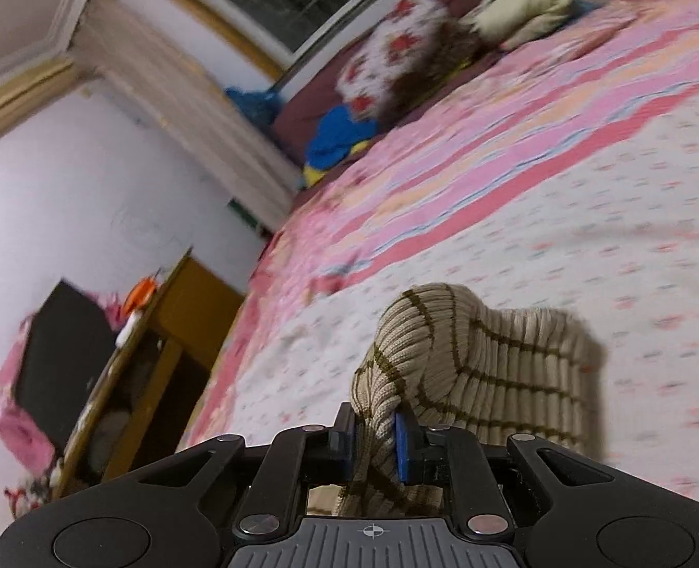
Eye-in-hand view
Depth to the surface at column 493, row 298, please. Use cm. 36.5
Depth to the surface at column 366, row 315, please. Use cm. 51.8
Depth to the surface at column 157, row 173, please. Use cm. 212.3
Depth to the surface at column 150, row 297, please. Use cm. 145.4
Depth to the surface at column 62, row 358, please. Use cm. 126.9
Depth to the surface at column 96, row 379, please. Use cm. 131.9
